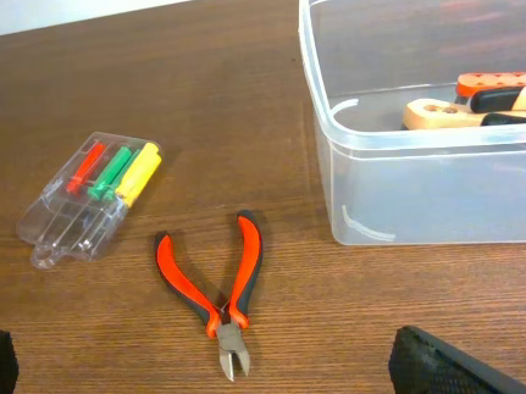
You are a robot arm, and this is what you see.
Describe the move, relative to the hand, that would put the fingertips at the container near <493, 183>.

140 millimetres right, 0 millimetres up and 106 millimetres forward

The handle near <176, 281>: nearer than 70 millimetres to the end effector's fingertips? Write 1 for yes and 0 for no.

0

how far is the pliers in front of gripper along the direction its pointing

98 millimetres

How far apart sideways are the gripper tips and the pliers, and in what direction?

9 millimetres right

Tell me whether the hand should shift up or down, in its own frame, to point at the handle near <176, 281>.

down

